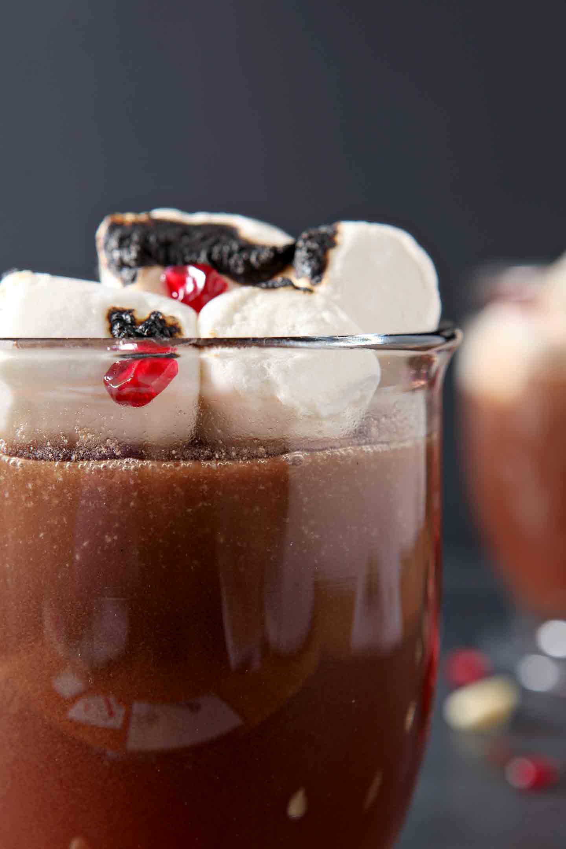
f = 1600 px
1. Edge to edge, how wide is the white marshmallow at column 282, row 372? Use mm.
25
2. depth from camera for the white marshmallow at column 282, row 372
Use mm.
210
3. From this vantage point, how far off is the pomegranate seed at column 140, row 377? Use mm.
206
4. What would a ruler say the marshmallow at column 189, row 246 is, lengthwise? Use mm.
30
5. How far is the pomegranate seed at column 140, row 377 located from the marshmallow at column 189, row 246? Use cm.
4.5
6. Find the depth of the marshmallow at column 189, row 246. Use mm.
246
